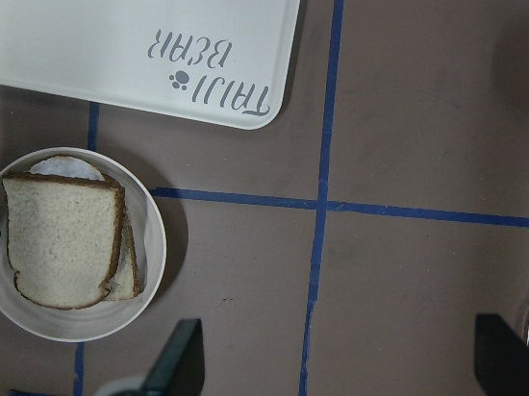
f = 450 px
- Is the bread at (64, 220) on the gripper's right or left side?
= left
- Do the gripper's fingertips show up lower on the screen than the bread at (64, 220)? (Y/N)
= Y
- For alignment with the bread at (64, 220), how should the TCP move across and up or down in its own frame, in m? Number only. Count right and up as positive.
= (-0.243, -0.026)
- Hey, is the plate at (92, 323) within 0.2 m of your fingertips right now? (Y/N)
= N
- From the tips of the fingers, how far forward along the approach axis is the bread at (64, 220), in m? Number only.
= 0.271
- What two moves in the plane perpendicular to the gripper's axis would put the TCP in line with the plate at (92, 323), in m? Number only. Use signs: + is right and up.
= (-0.234, -0.142)
